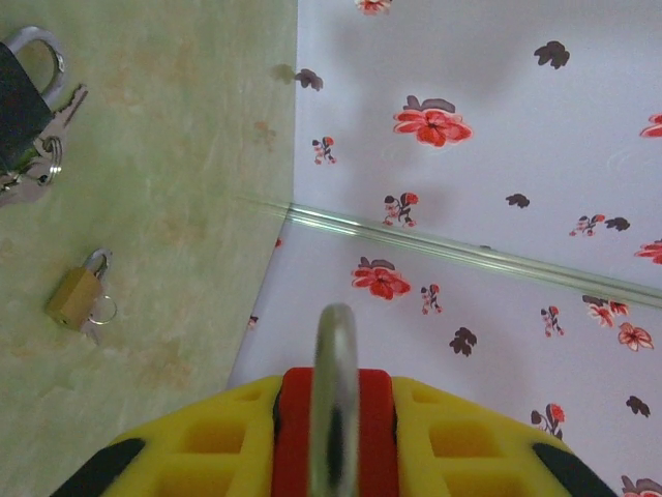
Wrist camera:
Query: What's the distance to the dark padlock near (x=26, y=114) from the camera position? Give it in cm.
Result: It's roughly 14.0 cm from the lens.
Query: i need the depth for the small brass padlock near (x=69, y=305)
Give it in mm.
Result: Approximately 193 mm.
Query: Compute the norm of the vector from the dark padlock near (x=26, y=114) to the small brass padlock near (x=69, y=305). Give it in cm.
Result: ~9.4 cm
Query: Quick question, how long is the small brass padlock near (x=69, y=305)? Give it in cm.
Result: My estimate is 4.4 cm.
